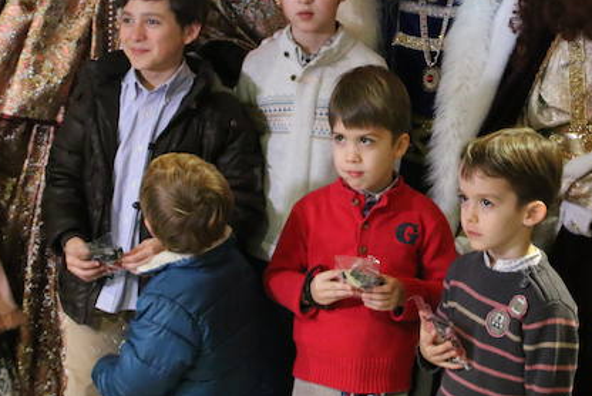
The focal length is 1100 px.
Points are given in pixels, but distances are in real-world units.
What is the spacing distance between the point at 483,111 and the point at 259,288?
80 centimetres

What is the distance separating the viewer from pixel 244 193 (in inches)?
119

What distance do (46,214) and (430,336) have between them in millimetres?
1227

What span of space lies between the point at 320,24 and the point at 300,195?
0.48 m

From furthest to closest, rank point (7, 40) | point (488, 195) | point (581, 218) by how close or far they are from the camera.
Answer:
point (7, 40) > point (581, 218) > point (488, 195)

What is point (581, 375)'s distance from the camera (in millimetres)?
2992

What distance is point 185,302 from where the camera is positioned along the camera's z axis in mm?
2679

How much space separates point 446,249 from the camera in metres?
2.79

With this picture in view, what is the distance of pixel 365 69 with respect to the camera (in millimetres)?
2753

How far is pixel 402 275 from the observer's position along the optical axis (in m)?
2.77

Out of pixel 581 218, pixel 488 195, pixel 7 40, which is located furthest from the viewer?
pixel 7 40

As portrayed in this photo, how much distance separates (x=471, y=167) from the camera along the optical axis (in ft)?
7.97

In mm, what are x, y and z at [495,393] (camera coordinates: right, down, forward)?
(445, 436, 2432)

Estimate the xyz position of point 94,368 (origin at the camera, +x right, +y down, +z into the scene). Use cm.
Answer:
(-52, 44, 289)

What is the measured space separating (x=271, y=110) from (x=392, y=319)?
2.41ft

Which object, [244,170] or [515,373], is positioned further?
[244,170]

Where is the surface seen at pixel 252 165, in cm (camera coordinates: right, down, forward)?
(-12, -9, 304)

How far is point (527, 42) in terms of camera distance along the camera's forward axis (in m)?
3.00

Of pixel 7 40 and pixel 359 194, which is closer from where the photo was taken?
pixel 359 194

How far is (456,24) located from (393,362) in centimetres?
100

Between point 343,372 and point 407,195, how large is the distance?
1.56ft

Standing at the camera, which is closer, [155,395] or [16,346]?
[155,395]

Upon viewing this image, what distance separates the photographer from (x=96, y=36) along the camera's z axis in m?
3.43
